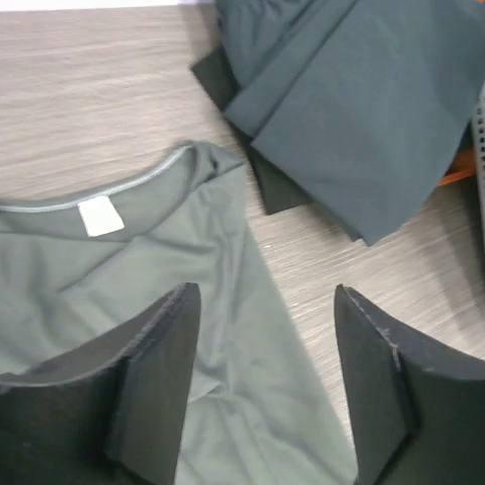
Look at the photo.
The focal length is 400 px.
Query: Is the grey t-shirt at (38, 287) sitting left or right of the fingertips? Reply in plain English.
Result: That's left.
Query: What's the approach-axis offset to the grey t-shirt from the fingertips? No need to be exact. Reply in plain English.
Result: That'd be 4 inches.
